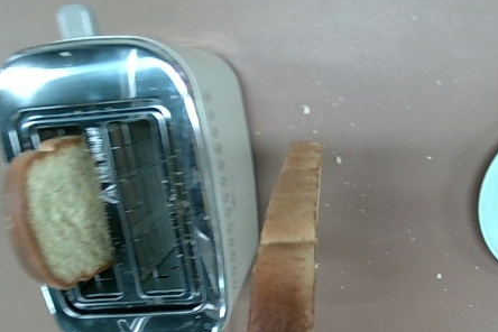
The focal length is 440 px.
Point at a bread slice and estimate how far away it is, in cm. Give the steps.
Pixel: (54, 208)
Endpoints: (40, 147), (72, 286)
Size in the image = √((72 − 40)² + (286 − 147)²) = 143 px
True size ≈ 10.0 cm
Distance = focal length × true size ÷ size in the image = 440 × 10.0 ÷ 143 = 30.8 cm
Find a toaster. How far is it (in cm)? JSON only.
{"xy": [156, 109], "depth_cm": 29.7}
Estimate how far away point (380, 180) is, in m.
0.49
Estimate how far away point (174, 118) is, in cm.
29.9
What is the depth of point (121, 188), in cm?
32.4
